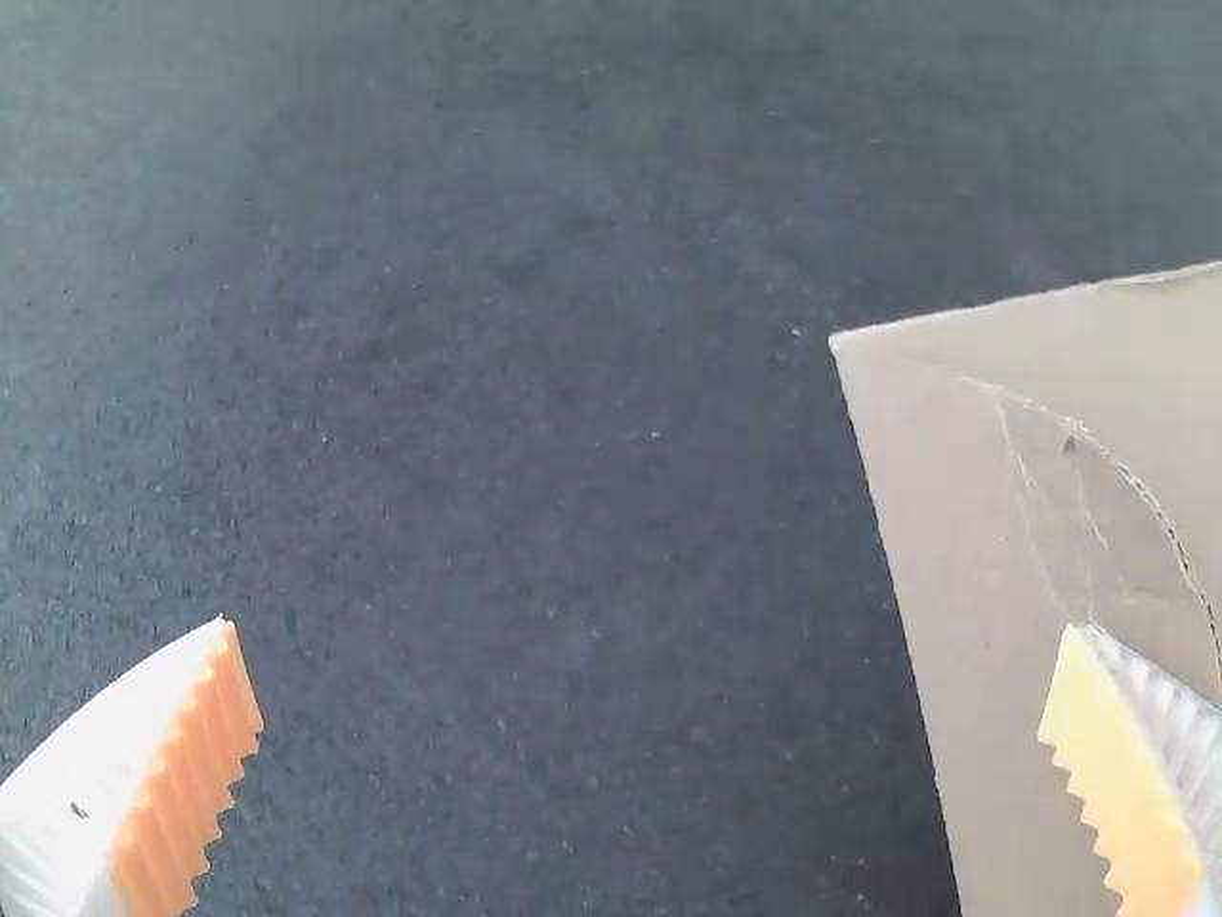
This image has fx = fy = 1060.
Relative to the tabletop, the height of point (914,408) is 13 centimetres.
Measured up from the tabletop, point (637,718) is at 0 centimetres.
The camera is 28 centimetres above the tabletop.
